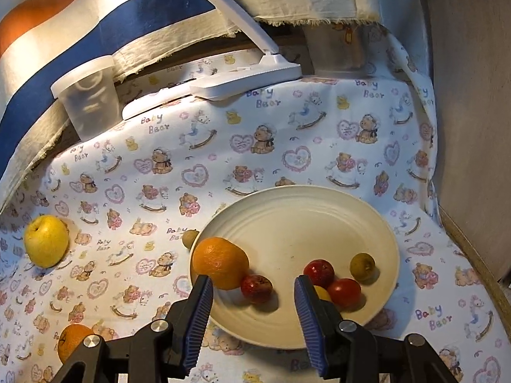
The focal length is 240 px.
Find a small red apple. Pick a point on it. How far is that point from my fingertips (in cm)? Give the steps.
Where the fingertips would meet: pixel (256, 285), depth: about 12.9 cm
Small red apple: pixel (257, 288), depth: about 18.4 cm
Ahead = object depth - fingertip depth = 18.4 - 12.9 = 5.5 cm
Right of the fingertips: about 0.1 cm
Down from the fingertips: about 1.8 cm
Straight-line distance = sqrt(ahead^2 + right^2 + down^2) = sqrt(5.5^2 + 0.1^2 + 1.8^2) = 5.8 cm
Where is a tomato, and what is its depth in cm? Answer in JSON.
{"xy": [344, 292], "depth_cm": 16.9}
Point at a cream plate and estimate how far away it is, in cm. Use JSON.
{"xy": [292, 191], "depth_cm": 28.3}
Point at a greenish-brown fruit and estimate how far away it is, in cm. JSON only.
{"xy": [362, 266], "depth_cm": 18.4}
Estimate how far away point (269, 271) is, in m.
0.221
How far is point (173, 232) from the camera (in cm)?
30.2
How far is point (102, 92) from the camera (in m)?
0.243
